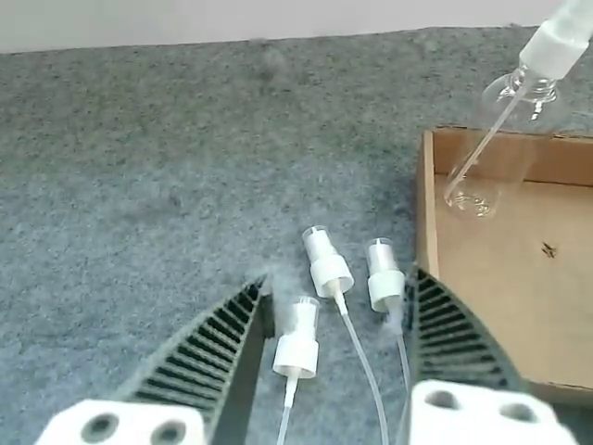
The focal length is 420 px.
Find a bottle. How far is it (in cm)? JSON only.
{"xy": [522, 102], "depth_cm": 20.9}
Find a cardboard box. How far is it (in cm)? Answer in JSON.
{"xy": [530, 296], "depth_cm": 24.6}
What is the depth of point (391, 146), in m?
0.32
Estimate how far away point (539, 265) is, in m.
0.26
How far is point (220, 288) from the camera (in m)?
0.26
